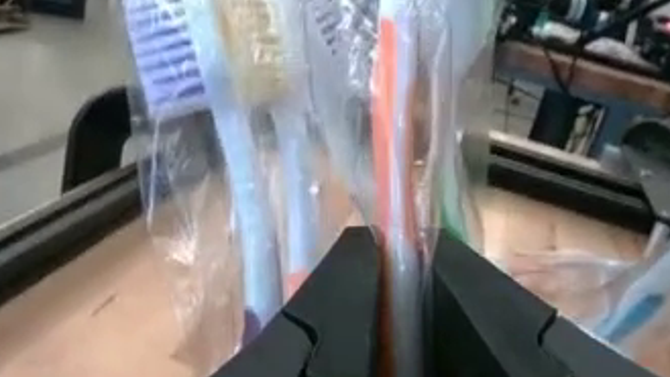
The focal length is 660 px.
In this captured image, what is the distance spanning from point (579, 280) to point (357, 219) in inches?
13.27

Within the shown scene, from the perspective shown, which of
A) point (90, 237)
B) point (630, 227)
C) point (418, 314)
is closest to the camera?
point (418, 314)

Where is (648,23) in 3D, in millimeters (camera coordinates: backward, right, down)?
(-1711, 827, -435)

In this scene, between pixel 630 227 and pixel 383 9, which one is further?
pixel 630 227

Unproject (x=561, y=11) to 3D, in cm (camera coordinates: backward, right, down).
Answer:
(-168.5, 58.6, -45.9)

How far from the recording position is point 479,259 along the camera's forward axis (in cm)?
9.3

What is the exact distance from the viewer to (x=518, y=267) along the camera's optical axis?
0.39m

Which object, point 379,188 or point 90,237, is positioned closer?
point 379,188

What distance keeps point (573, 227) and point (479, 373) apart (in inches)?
18.01

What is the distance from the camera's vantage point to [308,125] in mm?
100

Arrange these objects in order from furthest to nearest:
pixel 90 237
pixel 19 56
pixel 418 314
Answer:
pixel 19 56, pixel 90 237, pixel 418 314

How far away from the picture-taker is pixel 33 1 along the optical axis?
3.96 meters

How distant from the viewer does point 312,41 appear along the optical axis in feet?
0.33

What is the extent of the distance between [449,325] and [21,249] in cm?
24.6

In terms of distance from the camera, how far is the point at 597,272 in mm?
408

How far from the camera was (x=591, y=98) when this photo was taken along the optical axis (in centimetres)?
147.0

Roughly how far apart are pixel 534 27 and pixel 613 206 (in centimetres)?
123.8

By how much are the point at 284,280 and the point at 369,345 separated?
0.03 meters

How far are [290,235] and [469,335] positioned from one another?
0.04 m

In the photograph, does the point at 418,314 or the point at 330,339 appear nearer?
the point at 330,339

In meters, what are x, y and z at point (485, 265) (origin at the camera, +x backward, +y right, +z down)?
(-0.091, 0.021, 0.011)

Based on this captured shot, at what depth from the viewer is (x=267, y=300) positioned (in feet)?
0.31

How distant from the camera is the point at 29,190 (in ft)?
6.97
